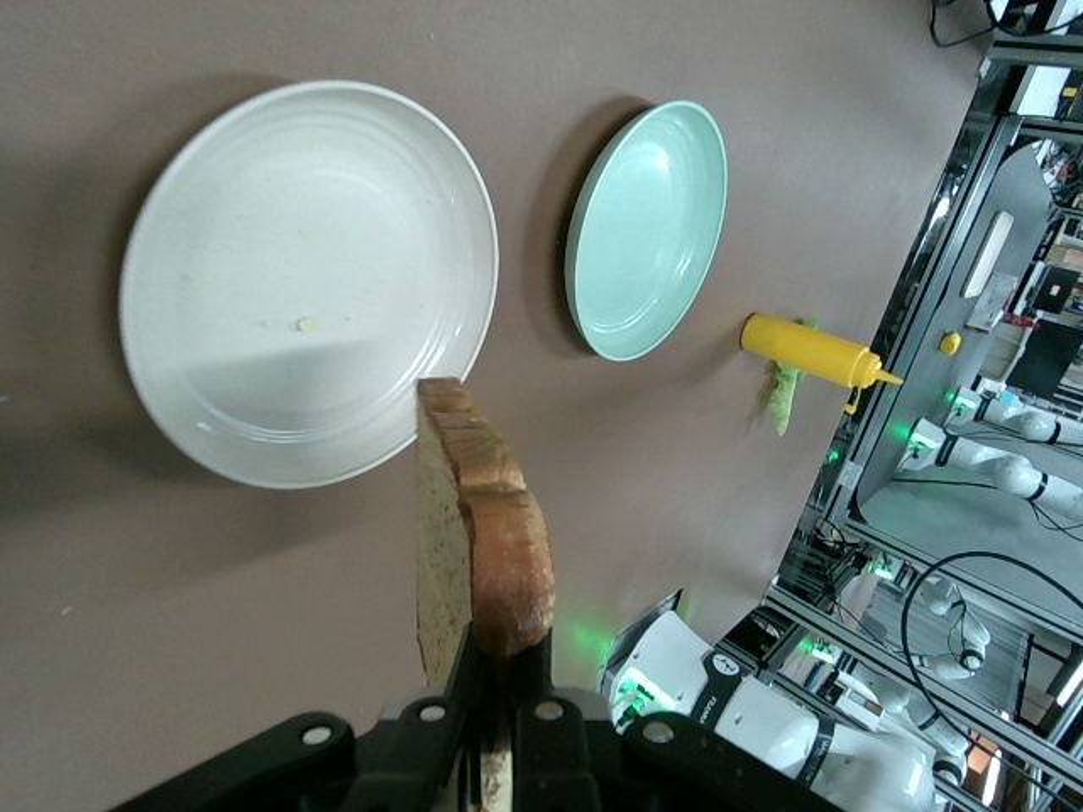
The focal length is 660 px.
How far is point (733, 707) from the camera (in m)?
0.865
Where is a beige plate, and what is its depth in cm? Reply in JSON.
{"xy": [305, 256], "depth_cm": 31.8}
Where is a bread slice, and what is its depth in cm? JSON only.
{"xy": [483, 542], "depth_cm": 13.9}
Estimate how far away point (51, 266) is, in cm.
24.9
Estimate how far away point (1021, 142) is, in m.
1.737
